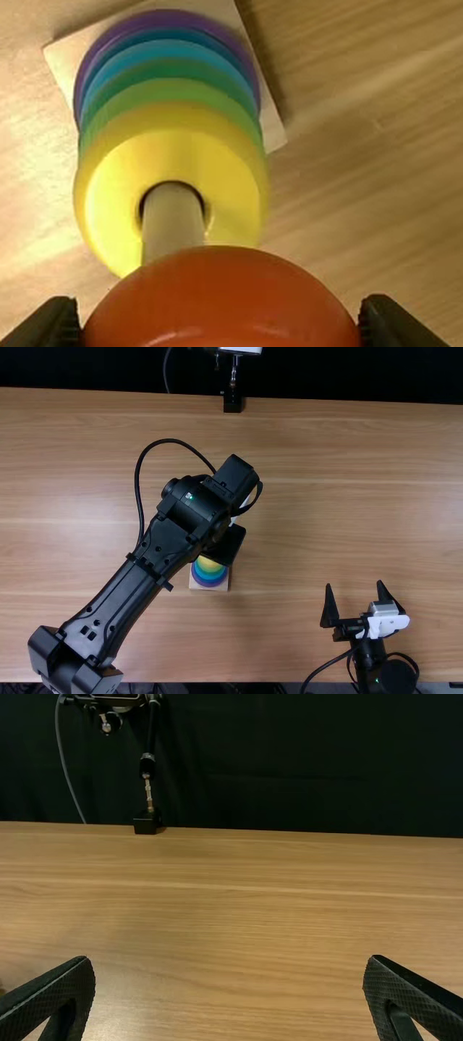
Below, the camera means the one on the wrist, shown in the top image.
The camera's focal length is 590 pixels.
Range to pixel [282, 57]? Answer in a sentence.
Pixel [282, 57] sits about 10.8 inches away.
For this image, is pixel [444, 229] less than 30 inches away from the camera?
yes
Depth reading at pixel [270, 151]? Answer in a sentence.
I'd say 10.7 inches.
